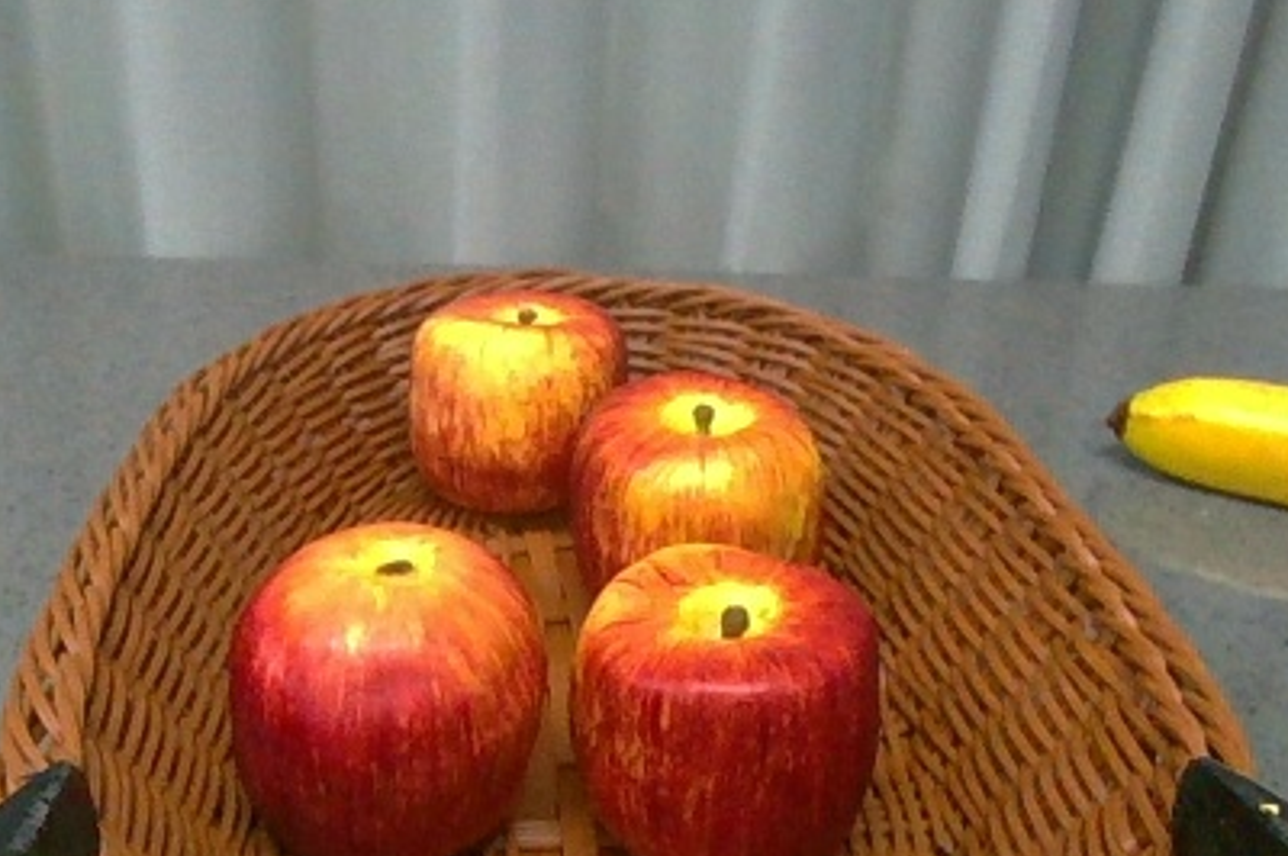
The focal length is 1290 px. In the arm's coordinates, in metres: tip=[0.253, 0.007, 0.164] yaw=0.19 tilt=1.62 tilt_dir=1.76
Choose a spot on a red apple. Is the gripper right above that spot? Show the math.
Red apple: at (510, 365)
Where the gripper would land: below the picture
Offset right in the picture: about -0.003 m
Offset up in the picture: about 0.275 m
Picture right, in the arm's axes = (cos(yaw), sin(yaw)) = (cos(0.19), sin(0.19)) = (0.982, 0.189)
Picture up, in the arm's axes = (-sin(yaw), cos(yaw)) = (-0.189, 0.982)
Move = offset right * picture right + offset up * picture up = -0.003 * (0.982, 0.189) + 0.275 * (-0.189, 0.982) = (-0.055, 0.269) m
Target = tip + move = (0.253, 0.007) + (-0.055, 0.269) = (0.198, 0.276) m
Distance to move = sqrt((-0.055)^2 + 0.269^2) = 0.275 m
Lined up (within 0.02 m)? 0.275 >= 0.02, so no
